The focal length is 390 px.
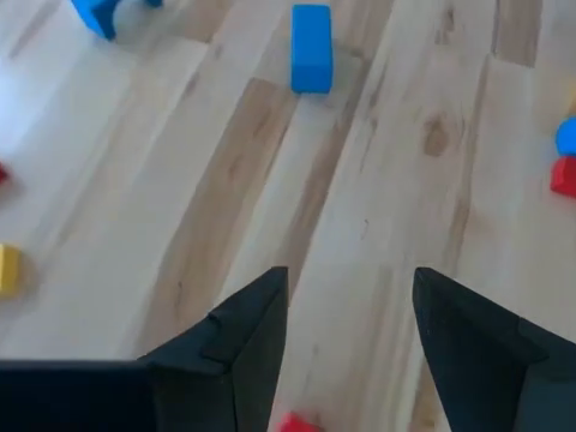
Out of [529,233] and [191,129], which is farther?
[191,129]

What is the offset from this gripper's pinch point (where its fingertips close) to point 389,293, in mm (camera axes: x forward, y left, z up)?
(140, -46, -30)

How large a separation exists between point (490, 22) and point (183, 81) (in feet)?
0.893

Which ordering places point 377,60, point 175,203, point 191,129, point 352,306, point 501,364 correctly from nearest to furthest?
point 501,364, point 352,306, point 175,203, point 191,129, point 377,60

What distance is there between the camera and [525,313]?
0.240 m

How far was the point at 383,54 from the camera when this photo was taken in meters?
0.321

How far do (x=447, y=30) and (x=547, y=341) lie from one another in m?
0.339

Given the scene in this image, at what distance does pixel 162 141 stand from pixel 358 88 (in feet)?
0.511

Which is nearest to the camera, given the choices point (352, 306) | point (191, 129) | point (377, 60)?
point (352, 306)

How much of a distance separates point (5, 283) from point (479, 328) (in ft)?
0.888

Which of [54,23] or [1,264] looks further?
[54,23]

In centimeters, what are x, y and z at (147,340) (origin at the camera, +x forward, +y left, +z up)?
(24.2, 8.5, -7.5)

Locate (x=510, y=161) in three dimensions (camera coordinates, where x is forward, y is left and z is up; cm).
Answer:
(28.1, -16.9, 4.2)

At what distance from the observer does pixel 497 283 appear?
9.74 inches

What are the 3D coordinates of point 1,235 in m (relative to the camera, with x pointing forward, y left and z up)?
(0.269, 0.187, -0.013)

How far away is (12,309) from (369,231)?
0.229 metres

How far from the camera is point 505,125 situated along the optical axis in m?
0.293

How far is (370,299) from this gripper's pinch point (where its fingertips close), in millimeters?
147

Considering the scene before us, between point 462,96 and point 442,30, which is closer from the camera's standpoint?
point 462,96

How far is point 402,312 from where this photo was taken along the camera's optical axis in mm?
243

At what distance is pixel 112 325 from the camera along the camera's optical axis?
0.807ft

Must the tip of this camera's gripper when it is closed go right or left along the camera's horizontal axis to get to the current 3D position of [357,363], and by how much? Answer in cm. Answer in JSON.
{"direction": "right", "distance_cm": 2.3}

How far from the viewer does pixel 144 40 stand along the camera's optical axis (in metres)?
0.330

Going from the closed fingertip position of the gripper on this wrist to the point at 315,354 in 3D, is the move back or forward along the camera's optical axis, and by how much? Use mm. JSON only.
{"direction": "forward", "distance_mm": 128}

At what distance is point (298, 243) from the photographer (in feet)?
0.860

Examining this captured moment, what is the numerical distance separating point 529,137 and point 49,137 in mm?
362

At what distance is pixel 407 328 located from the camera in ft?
0.786
